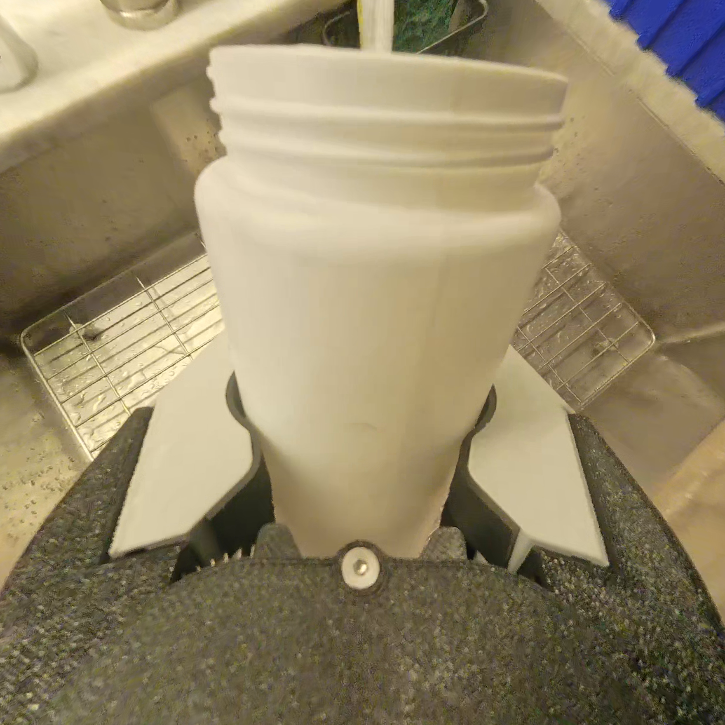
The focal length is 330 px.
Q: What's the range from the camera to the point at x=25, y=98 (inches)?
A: The estimated depth of the point at x=25, y=98 from the camera is 8.2 in.
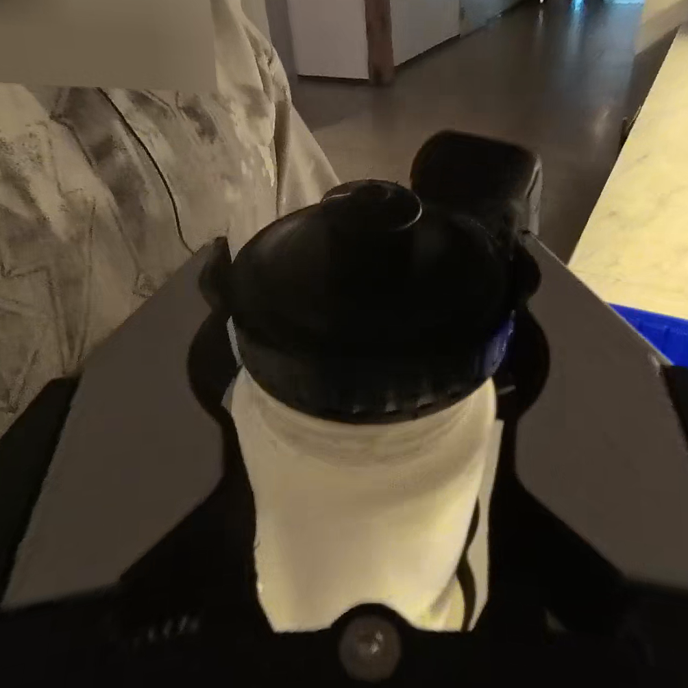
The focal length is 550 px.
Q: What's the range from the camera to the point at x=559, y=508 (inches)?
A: The estimated depth of the point at x=559, y=508 from the camera is 2.7 in.
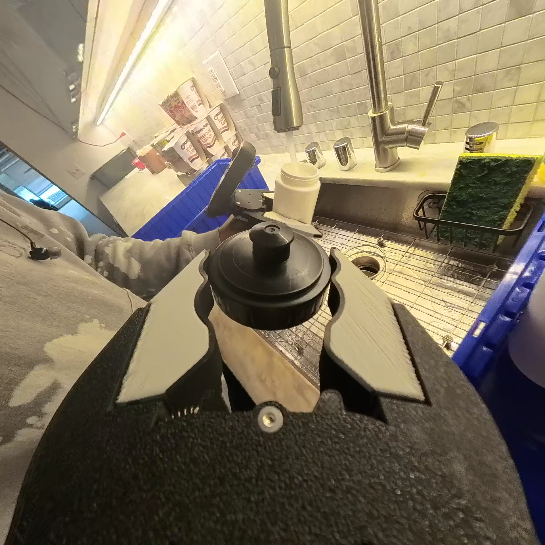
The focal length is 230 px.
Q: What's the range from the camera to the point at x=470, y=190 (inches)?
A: The estimated depth of the point at x=470, y=190 from the camera is 14.8 in.
